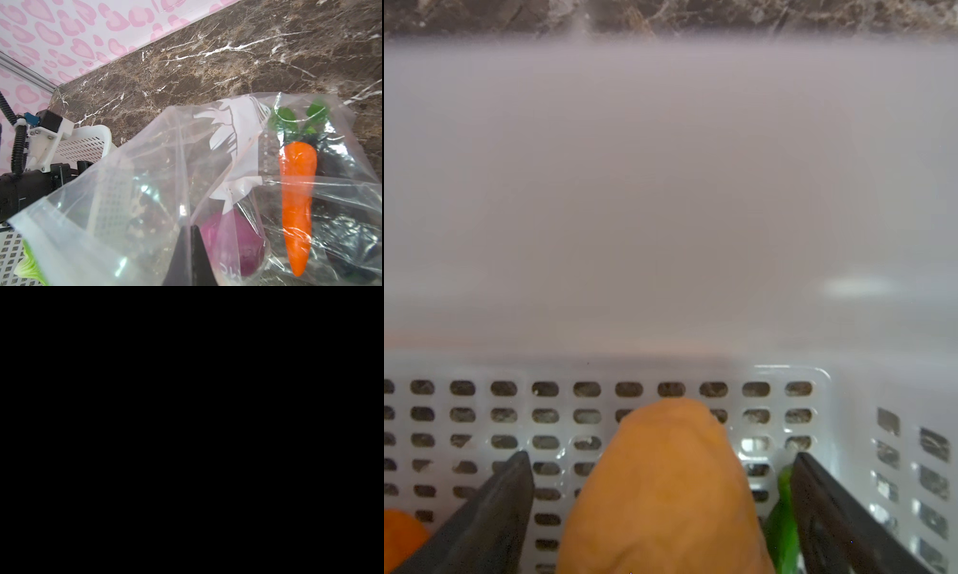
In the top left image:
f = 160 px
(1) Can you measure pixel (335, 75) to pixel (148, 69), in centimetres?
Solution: 40.1
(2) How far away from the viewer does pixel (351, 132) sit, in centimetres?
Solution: 21.0
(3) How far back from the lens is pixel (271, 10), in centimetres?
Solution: 33.3
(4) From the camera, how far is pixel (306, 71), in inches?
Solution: 10.4
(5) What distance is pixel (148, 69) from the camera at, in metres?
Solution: 0.443
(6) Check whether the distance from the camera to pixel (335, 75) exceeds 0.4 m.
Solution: no
